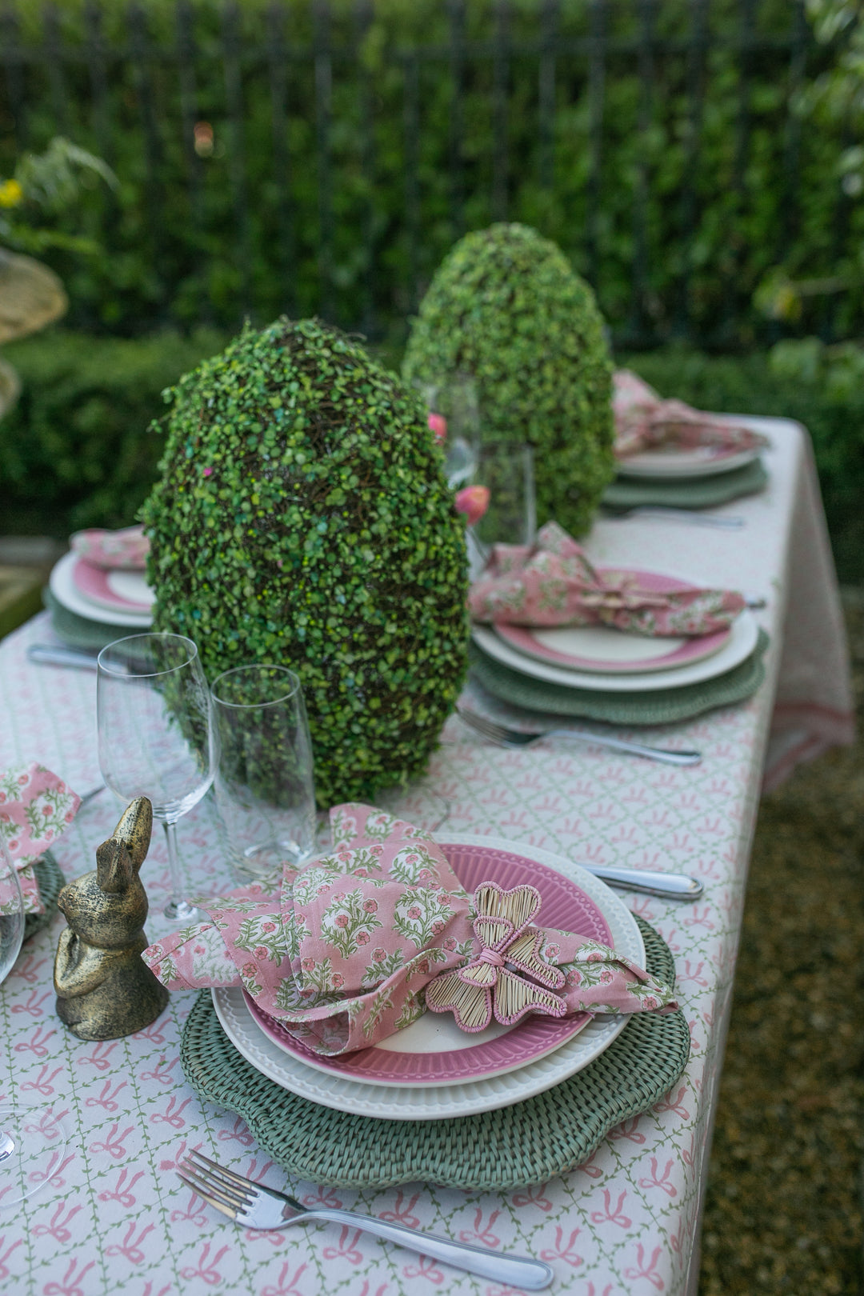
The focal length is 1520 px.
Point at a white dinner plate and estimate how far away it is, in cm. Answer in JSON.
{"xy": [445, 1094], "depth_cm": 95.7}
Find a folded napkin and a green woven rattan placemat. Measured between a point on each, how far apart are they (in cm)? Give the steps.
Folded napkin: pixel (370, 940), depth ≈ 102.3 cm
Green woven rattan placemat: pixel (456, 1139), depth ≈ 94.3 cm
Gap across the image ≈ 12.2 cm
Depth gap = 102.3 − 94.3 = 8.0 cm
Distance = √(gap across the image² + depth gap²) = √(12.2² + 8.0²) = 14.6 cm
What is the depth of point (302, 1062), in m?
0.98
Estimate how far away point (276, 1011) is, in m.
1.00
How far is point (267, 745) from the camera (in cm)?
114.7
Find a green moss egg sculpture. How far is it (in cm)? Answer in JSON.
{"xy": [314, 545], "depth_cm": 121.9}
